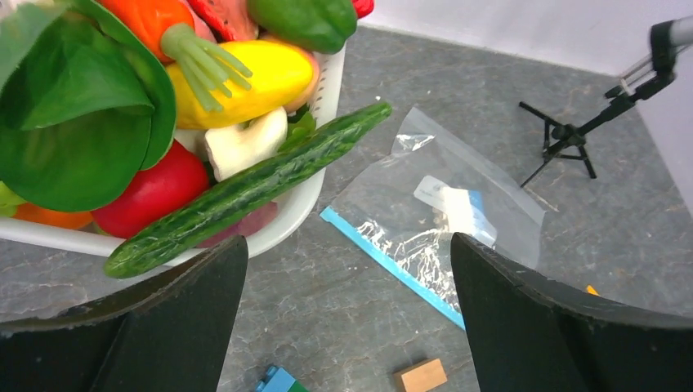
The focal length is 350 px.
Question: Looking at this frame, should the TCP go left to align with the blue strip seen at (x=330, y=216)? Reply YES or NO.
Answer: YES

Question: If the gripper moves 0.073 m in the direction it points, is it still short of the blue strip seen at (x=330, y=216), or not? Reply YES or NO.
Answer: YES

